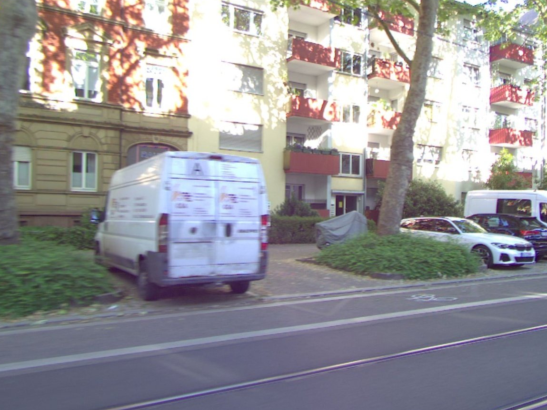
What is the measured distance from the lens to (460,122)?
31.8 metres

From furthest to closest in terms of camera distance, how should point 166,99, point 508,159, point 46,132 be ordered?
point 508,159 > point 166,99 > point 46,132

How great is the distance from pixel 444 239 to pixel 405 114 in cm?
354

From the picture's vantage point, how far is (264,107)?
23.7 meters

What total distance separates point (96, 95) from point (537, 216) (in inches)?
697

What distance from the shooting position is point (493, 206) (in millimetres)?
18537

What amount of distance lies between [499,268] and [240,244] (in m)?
8.42

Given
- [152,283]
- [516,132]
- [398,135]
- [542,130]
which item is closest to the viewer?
[152,283]

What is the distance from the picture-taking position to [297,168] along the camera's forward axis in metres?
23.9

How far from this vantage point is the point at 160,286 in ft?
29.9

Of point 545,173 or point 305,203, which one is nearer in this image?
point 305,203

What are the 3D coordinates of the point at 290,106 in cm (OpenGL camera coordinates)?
(86, 479, -2369)

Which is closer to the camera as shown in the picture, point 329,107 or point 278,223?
point 278,223

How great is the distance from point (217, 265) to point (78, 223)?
33.9 feet

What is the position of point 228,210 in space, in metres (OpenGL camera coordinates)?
(-0.77, -0.09, -8.02)

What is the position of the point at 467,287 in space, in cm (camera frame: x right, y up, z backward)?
(403, -165, -981)

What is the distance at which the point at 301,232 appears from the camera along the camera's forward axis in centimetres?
2054

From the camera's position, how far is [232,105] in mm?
22741

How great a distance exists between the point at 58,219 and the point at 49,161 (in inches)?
87.4

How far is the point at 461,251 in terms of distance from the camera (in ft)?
41.5

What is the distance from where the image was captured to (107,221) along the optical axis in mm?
10134

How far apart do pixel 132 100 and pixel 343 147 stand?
1187cm

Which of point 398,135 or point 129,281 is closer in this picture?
point 129,281
